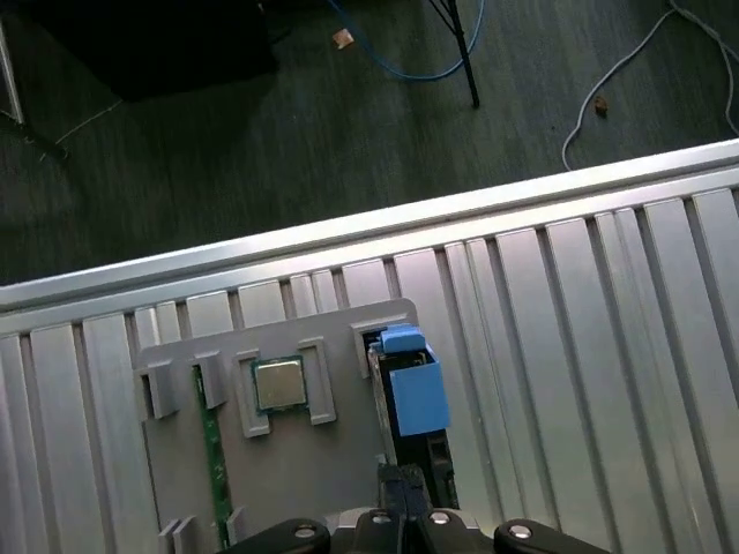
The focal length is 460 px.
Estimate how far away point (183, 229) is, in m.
1.150
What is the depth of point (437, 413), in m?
0.179
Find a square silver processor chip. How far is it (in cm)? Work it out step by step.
Location: (278, 377)
Endpoints: (276, 359), (282, 409)
Apparent size = √((282 - 276)² + (409 - 359)²) = 50 px
Real size ≈ 3.5 cm
Distance from the camera = focal length × real size / apparent size = 460 × 3.5 / 50 = 32.2 cm
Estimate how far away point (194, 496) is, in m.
0.319
